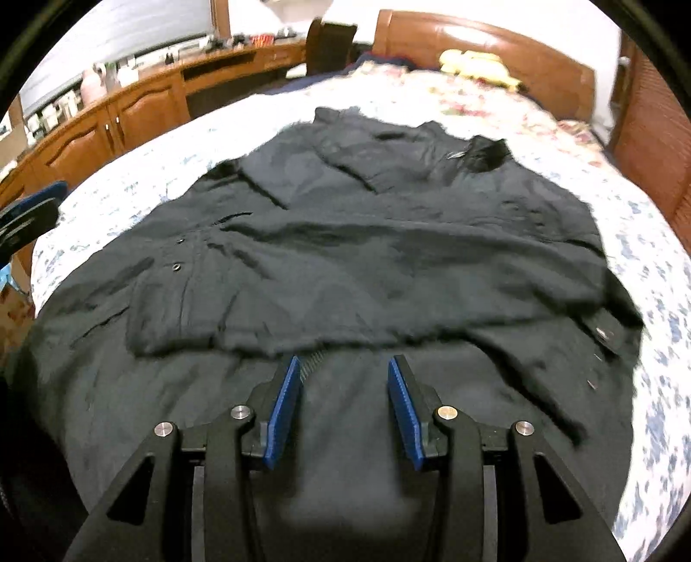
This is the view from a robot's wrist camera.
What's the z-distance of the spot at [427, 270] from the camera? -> The picture puts the spot at [427, 270] at a depth of 17.5 centimeters.
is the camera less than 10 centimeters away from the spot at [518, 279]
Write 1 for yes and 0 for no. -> 0
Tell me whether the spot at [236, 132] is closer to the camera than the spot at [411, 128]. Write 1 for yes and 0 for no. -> 0
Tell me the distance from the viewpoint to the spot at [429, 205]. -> The range from the camera to the spot at [429, 205] is 25.4 centimeters.
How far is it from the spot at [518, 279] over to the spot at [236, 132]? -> The spot at [518, 279] and the spot at [236, 132] are 55.7 centimeters apart.
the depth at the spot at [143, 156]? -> The spot at [143, 156] has a depth from the camera of 42.4 centimeters.
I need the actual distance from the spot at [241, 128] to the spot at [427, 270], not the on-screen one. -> Straight-line distance, the spot at [241, 128] to the spot at [427, 270]: 52.8 centimeters.
